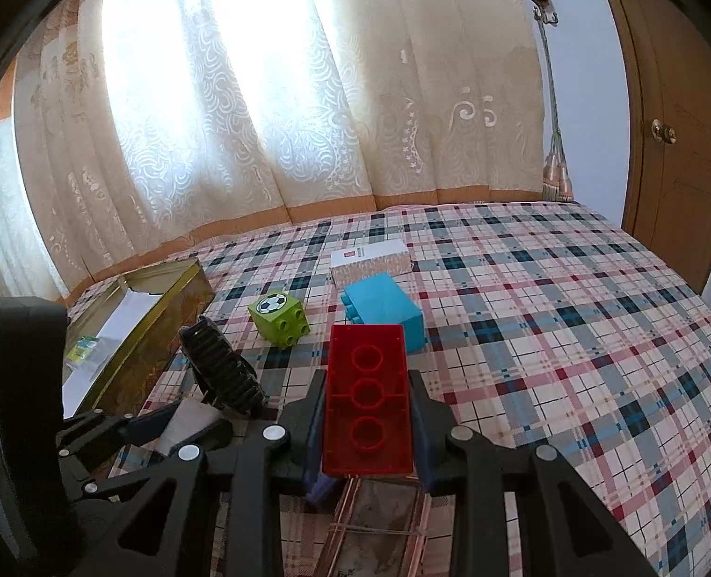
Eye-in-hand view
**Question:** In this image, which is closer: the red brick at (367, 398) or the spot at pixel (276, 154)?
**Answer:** The red brick at (367, 398).

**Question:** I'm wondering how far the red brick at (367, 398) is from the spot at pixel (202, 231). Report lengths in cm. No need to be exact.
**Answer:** 53 cm.

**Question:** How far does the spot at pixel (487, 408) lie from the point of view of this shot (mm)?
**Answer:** 152 mm.

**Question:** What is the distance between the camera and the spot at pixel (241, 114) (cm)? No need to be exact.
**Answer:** 36 cm.

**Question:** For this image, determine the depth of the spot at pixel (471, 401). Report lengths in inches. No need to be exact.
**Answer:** 6 in.

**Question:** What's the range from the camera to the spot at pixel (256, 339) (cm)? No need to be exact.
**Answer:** 25 cm.

